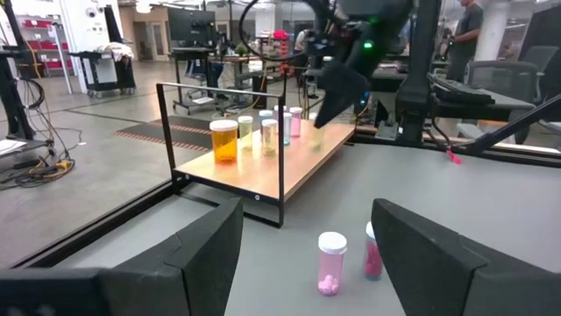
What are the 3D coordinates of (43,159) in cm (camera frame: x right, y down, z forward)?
(-186.7, -1.0, 218.6)

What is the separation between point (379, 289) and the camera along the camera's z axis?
1.004 ft

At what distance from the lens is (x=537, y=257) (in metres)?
0.350

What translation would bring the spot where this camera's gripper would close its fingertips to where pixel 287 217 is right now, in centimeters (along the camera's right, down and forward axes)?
(-0.3, 6.6, 31.7)

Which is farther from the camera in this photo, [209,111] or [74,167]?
[209,111]

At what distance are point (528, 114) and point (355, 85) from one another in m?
0.537

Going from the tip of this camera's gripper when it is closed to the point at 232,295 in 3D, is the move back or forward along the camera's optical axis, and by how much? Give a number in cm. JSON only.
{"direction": "forward", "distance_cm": 18.8}

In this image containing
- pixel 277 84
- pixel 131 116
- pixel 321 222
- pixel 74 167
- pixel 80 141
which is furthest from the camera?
pixel 277 84

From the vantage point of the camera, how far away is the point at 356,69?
387 mm

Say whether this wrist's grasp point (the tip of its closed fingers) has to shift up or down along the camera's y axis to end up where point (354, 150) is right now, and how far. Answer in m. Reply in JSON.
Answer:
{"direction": "up", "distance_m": 0.043}

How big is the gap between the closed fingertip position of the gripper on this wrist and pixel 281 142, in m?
0.253

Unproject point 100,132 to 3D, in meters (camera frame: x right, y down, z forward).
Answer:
(-1.884, -0.285, 2.902)

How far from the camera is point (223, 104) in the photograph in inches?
140.09

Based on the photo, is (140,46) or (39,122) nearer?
(39,122)

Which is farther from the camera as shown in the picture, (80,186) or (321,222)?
(80,186)

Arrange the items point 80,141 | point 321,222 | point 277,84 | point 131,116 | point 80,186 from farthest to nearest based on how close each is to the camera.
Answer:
point 277,84, point 131,116, point 80,141, point 80,186, point 321,222

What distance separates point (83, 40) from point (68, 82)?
624 millimetres

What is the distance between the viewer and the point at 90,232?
37.0 cm

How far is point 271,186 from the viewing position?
0.411 meters

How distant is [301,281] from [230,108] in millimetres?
3380

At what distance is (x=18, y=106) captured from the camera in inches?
85.71

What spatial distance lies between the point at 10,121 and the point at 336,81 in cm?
290.5

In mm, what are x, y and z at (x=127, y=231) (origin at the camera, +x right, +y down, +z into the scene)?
(-214, 97, 389)

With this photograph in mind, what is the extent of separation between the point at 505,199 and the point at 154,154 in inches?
97.05

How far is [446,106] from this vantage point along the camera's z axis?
0.963 m

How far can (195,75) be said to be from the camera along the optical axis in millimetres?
3473

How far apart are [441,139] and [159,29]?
15.063 ft
